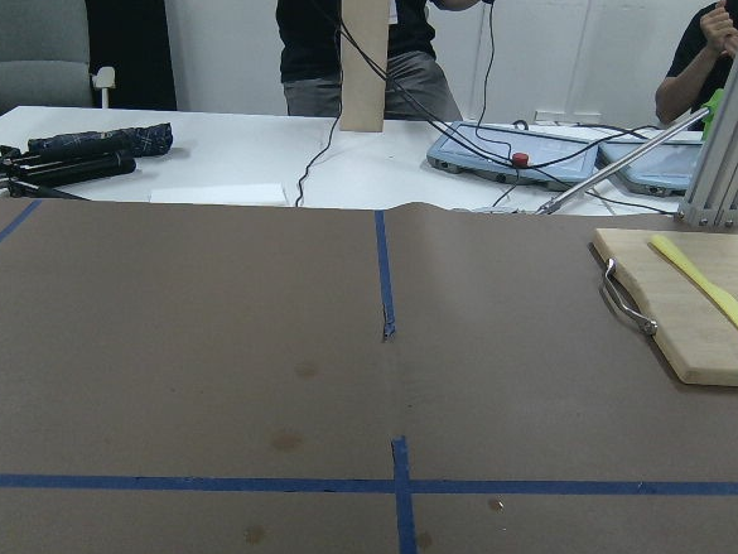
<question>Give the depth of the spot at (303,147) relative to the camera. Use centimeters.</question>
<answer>That's 118 centimeters.</answer>
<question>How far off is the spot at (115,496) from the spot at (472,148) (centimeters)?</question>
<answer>Close to 92 centimeters.</answer>
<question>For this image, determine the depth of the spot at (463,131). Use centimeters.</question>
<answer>Maybe 120 centimeters.</answer>
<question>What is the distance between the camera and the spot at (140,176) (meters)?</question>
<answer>It's 1.02 meters away.</answer>
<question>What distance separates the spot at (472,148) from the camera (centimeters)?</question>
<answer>It's 112 centimeters away.</answer>
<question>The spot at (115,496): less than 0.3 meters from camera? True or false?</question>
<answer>false</answer>
